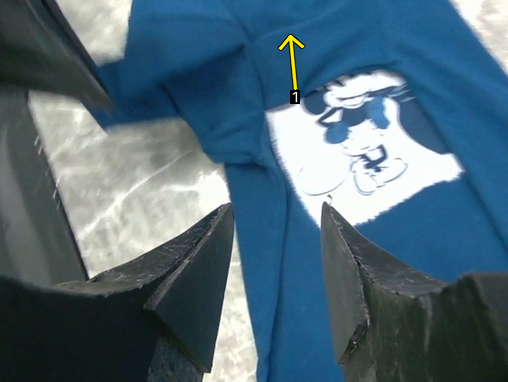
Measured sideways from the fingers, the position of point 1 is 6 mm right.
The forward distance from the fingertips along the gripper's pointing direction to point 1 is 235 mm.
